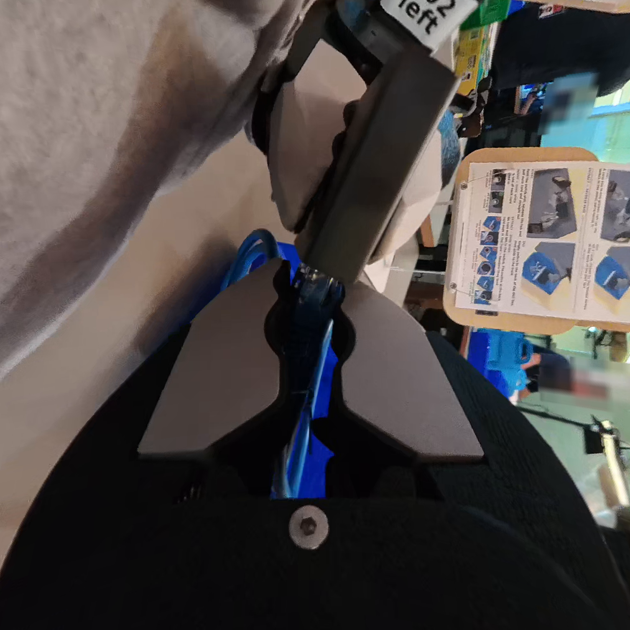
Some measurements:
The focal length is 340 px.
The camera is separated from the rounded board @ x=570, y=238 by 60.7cm.
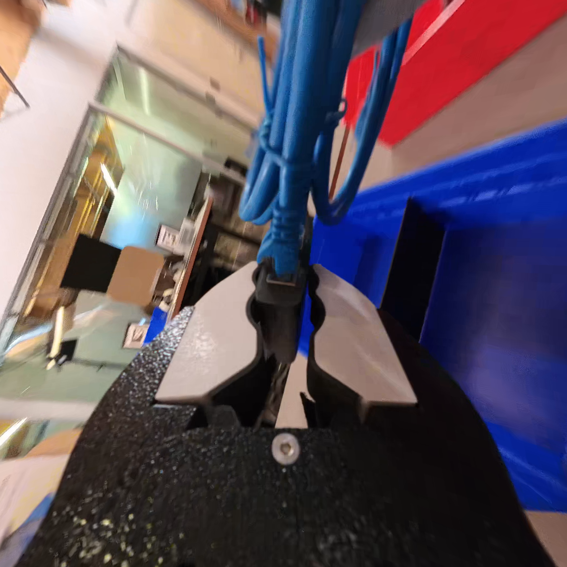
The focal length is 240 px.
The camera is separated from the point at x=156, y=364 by 7.1cm.
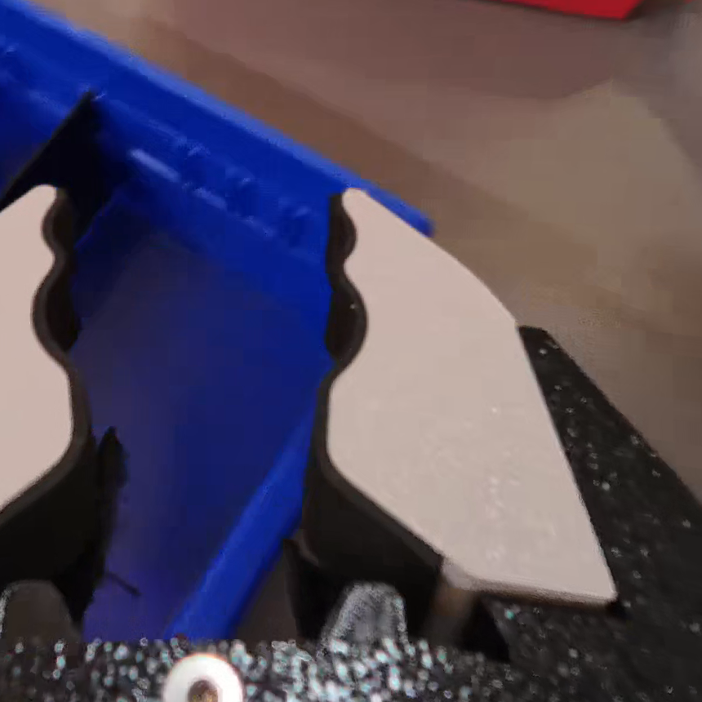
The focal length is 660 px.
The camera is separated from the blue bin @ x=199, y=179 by 24.7cm.
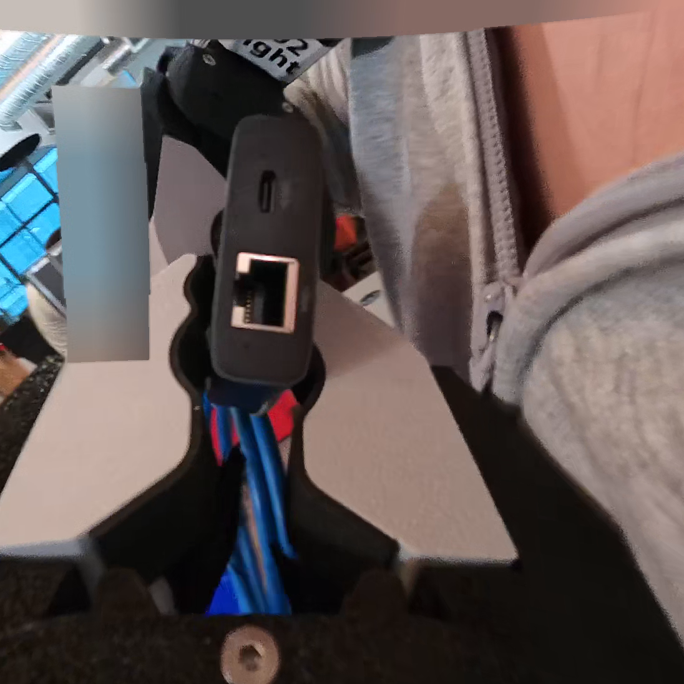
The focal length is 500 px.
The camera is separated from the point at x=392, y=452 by 8.0cm.
